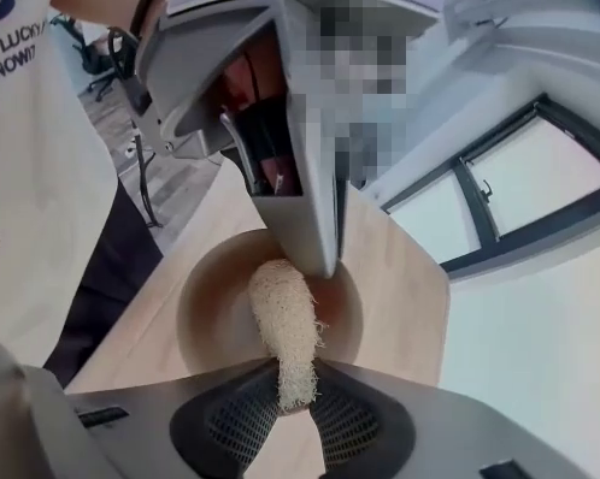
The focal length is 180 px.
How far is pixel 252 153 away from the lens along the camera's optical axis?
88 mm

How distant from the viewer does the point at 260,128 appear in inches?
3.06

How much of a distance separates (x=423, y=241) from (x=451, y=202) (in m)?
0.331

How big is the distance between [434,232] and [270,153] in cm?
129.8

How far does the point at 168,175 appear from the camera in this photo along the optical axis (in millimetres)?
1047

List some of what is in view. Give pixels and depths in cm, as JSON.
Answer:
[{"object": "scrubber", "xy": [282, 320], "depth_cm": 9.7}]

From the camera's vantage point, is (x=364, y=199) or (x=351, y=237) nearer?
(x=351, y=237)

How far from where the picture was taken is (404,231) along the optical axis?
48.6 centimetres

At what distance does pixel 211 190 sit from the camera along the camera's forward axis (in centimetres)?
27.6

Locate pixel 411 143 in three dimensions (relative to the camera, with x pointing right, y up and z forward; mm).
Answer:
(861, 773, 1238)

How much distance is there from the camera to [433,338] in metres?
0.373

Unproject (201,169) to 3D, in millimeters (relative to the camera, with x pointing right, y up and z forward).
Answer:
(-686, 513, 1176)

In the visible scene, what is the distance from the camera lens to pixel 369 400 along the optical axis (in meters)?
0.036

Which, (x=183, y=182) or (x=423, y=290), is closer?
(x=423, y=290)

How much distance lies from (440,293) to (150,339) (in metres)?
0.697

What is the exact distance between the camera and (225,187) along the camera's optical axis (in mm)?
290

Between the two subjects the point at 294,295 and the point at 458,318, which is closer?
the point at 294,295
